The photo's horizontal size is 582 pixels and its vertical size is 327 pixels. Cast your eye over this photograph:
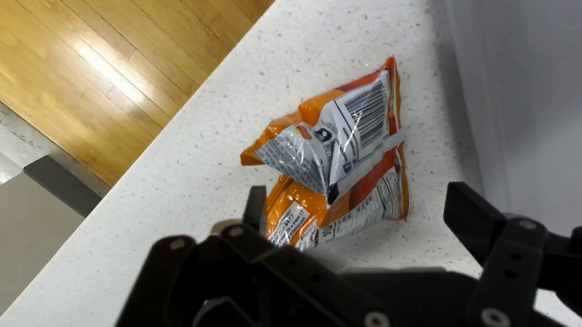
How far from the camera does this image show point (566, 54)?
0.183 m

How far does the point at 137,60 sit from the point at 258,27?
1.115 meters

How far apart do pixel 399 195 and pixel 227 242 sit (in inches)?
6.11

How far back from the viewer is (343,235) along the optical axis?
20.8 centimetres

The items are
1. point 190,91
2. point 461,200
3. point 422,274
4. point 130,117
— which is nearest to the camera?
point 422,274

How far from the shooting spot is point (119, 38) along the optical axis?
1123mm

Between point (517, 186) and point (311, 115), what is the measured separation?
0.490 feet

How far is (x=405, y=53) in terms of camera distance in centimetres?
19.7

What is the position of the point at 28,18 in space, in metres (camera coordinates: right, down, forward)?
(-0.906, -0.481, 1.132)

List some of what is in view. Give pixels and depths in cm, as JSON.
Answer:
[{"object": "speckled white counter", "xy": [218, 146], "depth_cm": 24.6}]

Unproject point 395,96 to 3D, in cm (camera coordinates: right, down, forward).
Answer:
(6.1, -3.8, 20.0)

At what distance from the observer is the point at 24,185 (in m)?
1.277

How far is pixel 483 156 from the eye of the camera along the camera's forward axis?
0.202m

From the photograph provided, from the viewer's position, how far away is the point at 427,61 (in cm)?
19.8

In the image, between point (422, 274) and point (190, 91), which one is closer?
point (422, 274)

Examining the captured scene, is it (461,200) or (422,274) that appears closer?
(422,274)

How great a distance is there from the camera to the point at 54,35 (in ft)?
3.768

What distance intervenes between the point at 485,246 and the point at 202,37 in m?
1.114
